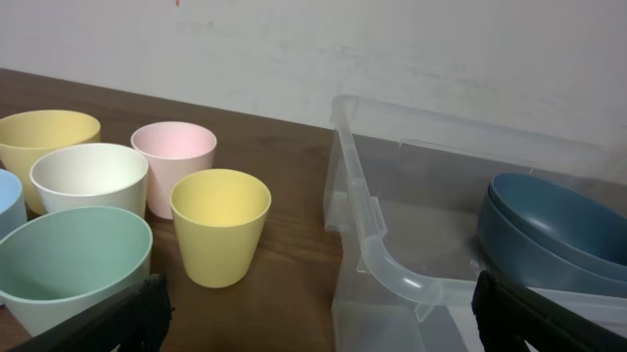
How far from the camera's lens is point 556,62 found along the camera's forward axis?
0.55 m

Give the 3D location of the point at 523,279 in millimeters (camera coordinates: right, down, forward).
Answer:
(213, 106, 324)

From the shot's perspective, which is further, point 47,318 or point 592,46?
point 592,46

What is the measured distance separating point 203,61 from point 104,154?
327 millimetres

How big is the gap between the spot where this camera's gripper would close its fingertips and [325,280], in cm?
22.6

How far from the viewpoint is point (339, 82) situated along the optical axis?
572 millimetres

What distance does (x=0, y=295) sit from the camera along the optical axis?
0.16m

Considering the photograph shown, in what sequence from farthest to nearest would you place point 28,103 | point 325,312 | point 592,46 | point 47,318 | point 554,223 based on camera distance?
1. point 592,46
2. point 28,103
3. point 554,223
4. point 325,312
5. point 47,318

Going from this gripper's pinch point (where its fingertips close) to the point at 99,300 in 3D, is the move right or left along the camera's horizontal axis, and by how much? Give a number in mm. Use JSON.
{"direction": "left", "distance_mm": 118}

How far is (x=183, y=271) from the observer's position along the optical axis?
11.27 inches

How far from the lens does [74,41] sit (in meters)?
0.53

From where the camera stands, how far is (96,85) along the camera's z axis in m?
0.57

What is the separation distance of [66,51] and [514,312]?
714mm

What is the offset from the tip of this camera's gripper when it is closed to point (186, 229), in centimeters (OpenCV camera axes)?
(-9.3, 0.4, 13.5)

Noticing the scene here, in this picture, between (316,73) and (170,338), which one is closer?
(170,338)

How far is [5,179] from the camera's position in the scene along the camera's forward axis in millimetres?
220

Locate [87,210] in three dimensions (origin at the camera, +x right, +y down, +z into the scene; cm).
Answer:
(-15.5, 2.3, 21.3)

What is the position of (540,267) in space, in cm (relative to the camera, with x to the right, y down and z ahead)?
(21.9, 8.9, 30.7)

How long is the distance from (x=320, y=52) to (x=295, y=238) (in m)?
0.34

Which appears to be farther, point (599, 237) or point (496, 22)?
point (496, 22)

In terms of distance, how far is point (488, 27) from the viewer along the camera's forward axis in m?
0.52

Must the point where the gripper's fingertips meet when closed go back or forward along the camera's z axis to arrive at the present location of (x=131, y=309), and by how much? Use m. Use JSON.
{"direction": "back", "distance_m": 0.019}

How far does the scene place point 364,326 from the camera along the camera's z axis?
0.21 metres

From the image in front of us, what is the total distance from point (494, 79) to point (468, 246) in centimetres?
34.3

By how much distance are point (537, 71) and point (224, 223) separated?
1.954 feet

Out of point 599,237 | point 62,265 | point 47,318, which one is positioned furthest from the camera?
point 599,237

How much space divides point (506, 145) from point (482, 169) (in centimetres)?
4.0
